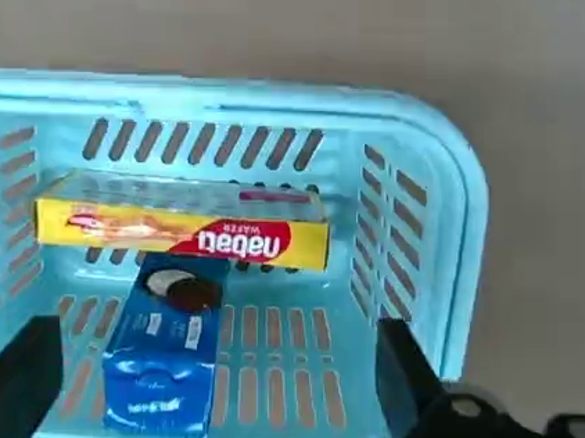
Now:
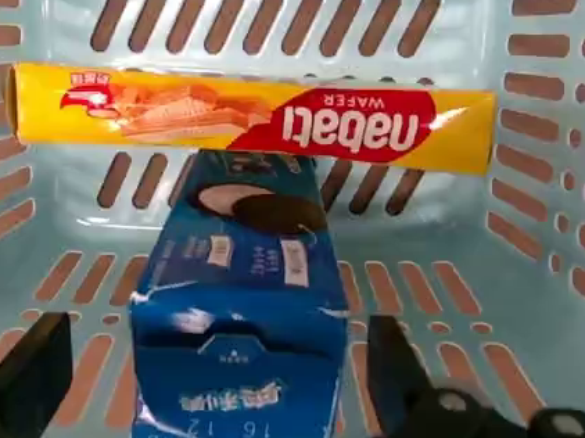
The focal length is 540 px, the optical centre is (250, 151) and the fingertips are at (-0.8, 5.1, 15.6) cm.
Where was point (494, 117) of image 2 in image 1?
[328, 235]
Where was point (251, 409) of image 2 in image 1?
[164, 411]
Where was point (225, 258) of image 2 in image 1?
[155, 329]
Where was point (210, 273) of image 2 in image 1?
[145, 340]
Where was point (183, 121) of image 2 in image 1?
[139, 237]
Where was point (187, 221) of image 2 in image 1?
[139, 299]
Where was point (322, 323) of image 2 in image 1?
[200, 370]
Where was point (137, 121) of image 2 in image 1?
[111, 236]
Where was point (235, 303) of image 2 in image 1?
[156, 359]
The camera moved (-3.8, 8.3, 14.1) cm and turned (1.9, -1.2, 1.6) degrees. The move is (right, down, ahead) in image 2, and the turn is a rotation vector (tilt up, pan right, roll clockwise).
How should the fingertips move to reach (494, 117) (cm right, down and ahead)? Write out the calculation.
Same point in image 1: (328, 235)
Lens distortion: small
With the camera's turn undone = (328, 235) rotated by (-1.9, 1.2, -1.6) degrees = (343, 251)
Shift in x = 343 − 494 = -151 px
Pixels from centre = 343 − 250 = 93 px
Depth = (focal length × move right − pixels from centre × move ahead) ÷ shift = (540 × (-3.8) − 93 × 14.1) ÷ (-151) = (-2052 − 1311.3) ÷ (-151) = -3363.3 ÷ (-151) = 22.3 cm
Right of the camera = (x − centre x) × depth ÷ focal length = (494 − 250) × 22.3 ÷ 540 = 10.1 cm
Down from the camera = (y − centre y) × depth ÷ focal length = (117 − 151) × 22.3 ÷ 540 = -1.4 cm
Offset = (right, down, depth) − fingertips = (10.1, -1.4, 22.3) − (-0.8, 5.1, 15.6) = (10.9, -6.5, 6.7) cm
Between the fingers? no
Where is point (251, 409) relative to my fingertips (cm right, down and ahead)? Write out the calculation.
Same point in image 1: (164, 411)
Lens distortion: small
With the camera's turn undone = (164, 411) rotated by (-1.9, 1.2, -1.6) degrees = (182, 435)
Shift in x = 182 − 251 = -69 px
Pixels from centre = 182 − 250 = -68 px
Depth = (focal length × move right − pixels from centre × move ahead) ÷ shift = (540 × (-3.8) − (-68) × 14.1) ÷ (-69) = (-2052 − (-958.8)) ÷ (-69) = -1093.2 ÷ (-69) = 15.8 cm
Right of the camera = (x − centre x) × depth ÷ focal length = (251 − 250) × 15.8 ÷ 540 = 0.0 cm
Down from the camera = (y − centre y) × depth ÷ focal length = (409 − 151) × 15.8 ÷ 540 = 7.5 cm
Offset = (right, down, depth) − fingertips = (0.0, 7.5, 15.8) − (-0.8, 5.1, 15.6) = (0.8, 2.4, 0.2) cm
Between the fingers? no
